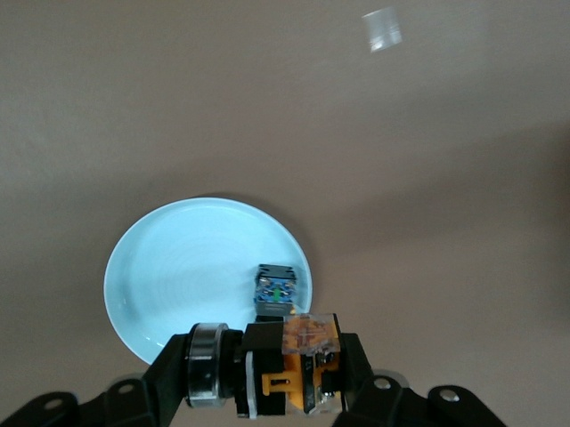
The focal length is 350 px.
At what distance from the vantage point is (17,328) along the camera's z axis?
0.32 meters

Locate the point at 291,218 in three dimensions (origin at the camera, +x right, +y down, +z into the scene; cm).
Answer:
(0.4, 0.1, 32.3)

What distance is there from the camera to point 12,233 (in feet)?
0.98

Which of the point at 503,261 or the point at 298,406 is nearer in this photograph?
the point at 298,406

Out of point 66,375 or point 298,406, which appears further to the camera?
point 66,375

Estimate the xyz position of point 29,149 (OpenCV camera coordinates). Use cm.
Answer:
(-21.3, -5.6, 28.3)

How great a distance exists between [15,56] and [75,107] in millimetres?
52

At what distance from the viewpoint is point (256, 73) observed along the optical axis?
0.936ft

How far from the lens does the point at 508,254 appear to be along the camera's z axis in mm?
361

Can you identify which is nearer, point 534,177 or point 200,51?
point 200,51

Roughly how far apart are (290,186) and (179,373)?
20.4 cm

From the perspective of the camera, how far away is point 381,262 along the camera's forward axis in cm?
34.7

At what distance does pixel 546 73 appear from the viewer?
0.31m

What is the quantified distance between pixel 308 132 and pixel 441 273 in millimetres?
202

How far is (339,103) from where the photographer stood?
0.30m

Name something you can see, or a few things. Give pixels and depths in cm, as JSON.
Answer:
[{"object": "round orange cap", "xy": [298, 360], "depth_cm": 13.5}]

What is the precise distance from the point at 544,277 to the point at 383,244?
0.633 feet

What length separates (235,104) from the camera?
0.29 m
